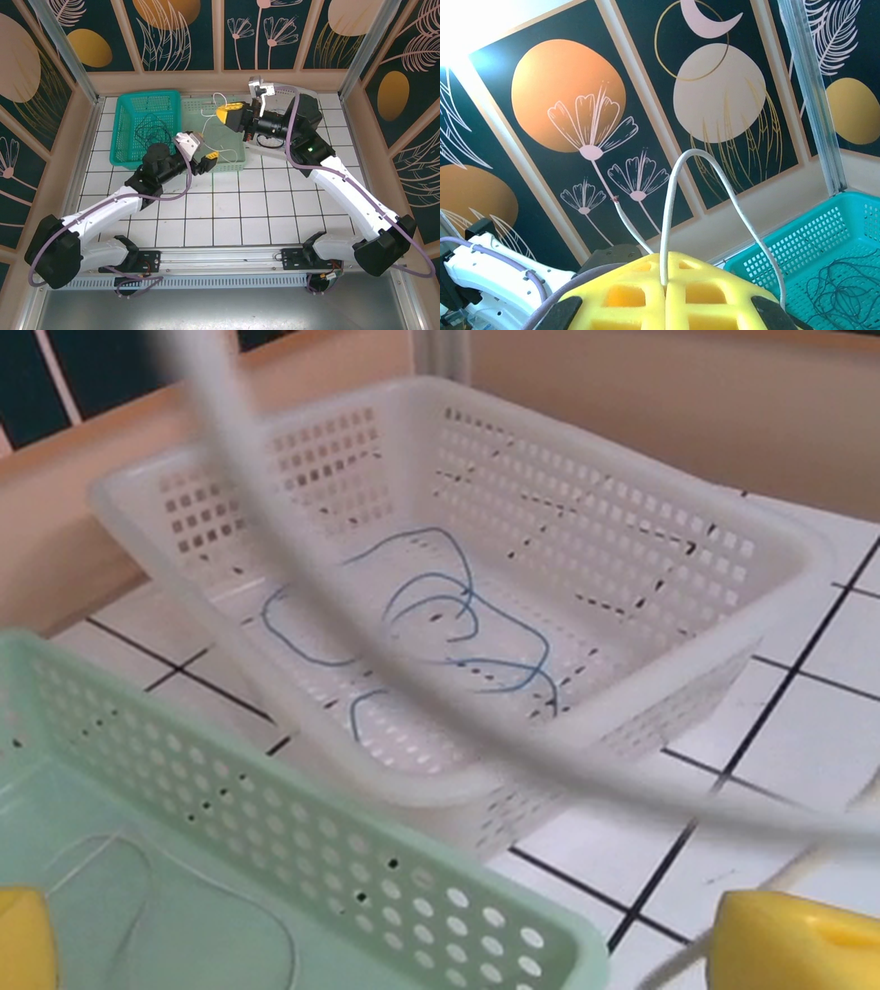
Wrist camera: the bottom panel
hand lateral shift for the green basket at (327, 808) (centimeters; use signs: + is right) ... -1.8
the white basket at (555, 783) sideways correction (centimeters; positive means right) ... 7.7
